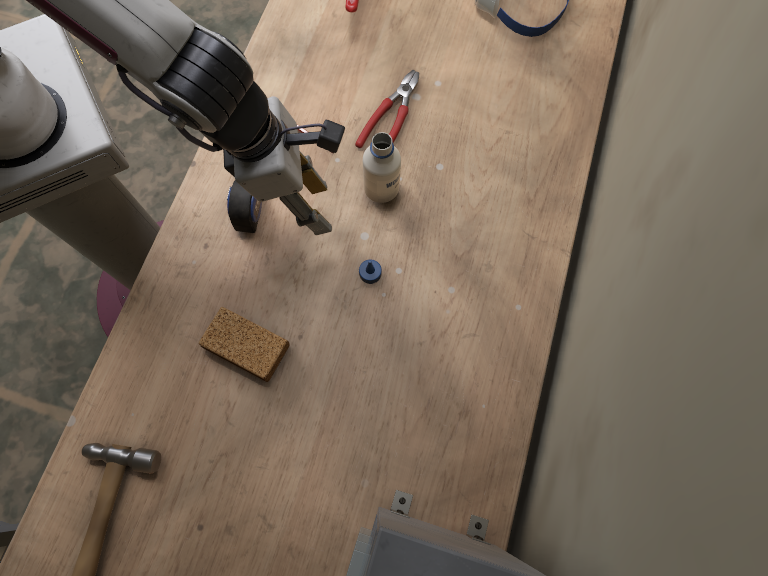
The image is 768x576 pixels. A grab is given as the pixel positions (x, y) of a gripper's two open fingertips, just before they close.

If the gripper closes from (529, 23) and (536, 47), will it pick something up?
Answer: Yes

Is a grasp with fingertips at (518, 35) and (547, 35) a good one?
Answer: No

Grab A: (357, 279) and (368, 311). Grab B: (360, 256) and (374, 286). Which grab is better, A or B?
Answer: B

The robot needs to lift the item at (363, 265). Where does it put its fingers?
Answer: [[362, 255], [378, 284]]

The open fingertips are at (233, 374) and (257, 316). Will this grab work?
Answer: Yes

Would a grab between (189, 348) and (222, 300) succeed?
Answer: No

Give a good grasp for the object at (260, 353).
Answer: [[231, 371], [261, 320]]

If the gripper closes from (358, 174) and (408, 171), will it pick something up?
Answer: No

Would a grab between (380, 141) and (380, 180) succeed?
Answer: Yes

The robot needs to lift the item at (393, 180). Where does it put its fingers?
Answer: [[357, 158], [407, 156]]

